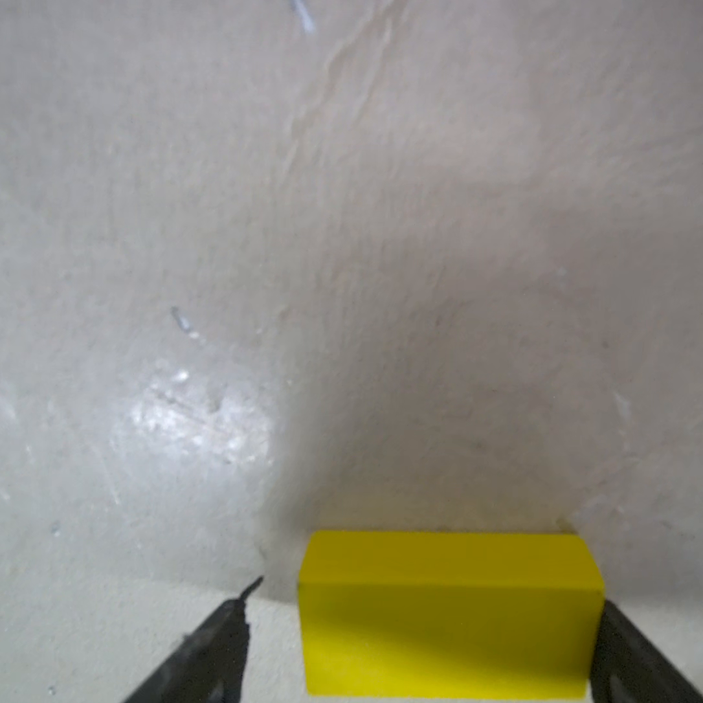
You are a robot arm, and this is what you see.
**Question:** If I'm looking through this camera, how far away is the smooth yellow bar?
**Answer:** approx. 0.087 metres

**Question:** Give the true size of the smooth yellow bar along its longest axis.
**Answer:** approx. 0.059 metres

